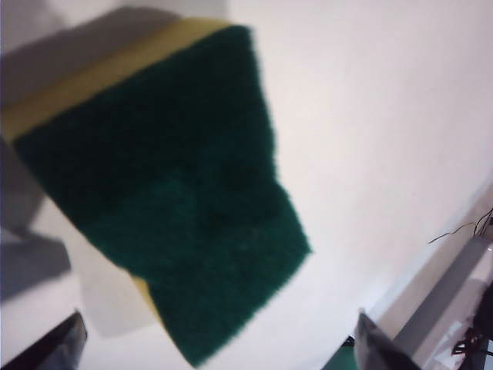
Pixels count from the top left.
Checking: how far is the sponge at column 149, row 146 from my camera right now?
9.4 cm
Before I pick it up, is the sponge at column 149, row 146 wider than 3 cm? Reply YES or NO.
YES
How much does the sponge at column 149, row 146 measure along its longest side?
10.4 cm
